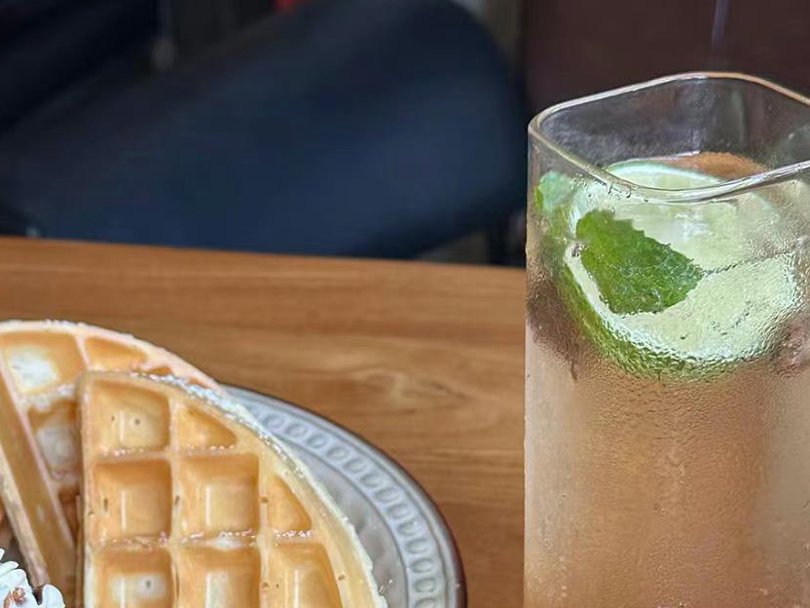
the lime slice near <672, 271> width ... 0.050 m
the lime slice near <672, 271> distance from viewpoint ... 0.447 m
